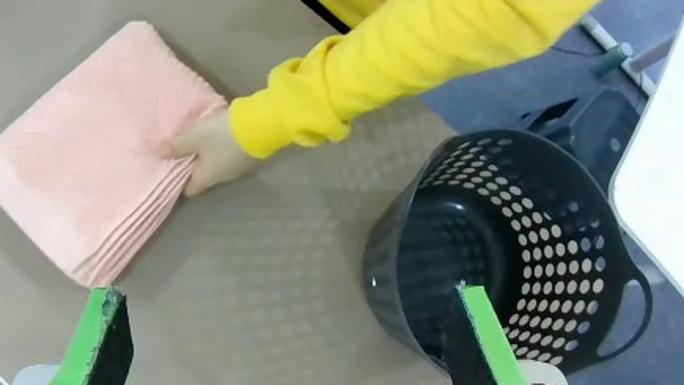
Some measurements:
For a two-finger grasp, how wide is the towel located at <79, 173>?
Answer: About 258 millimeters.
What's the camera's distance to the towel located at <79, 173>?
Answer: About 592 millimeters.
